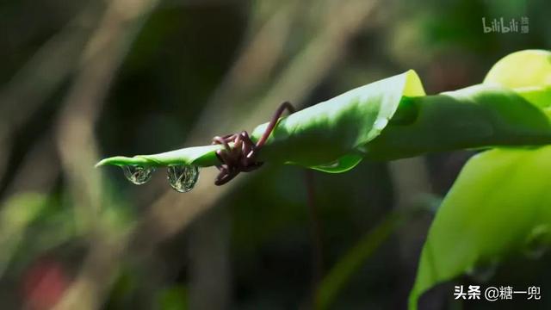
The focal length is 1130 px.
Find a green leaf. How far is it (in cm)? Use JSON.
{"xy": [312, 130], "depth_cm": 14.5}
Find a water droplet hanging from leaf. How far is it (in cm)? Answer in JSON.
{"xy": [138, 173], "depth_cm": 15.6}
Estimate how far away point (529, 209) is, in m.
0.19
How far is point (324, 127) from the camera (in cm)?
14.5
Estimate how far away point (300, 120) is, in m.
0.15
